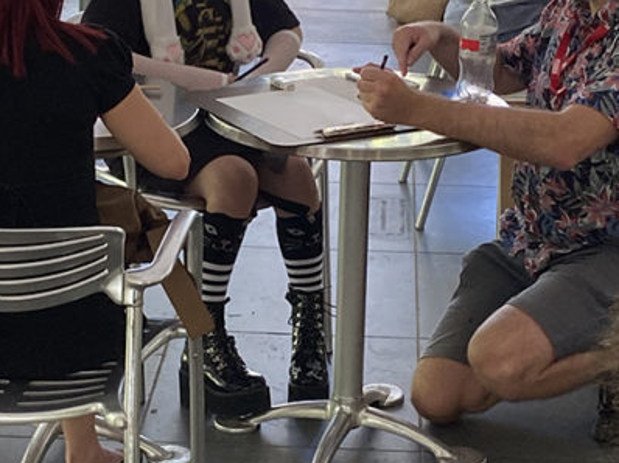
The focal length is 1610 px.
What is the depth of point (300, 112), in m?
3.13
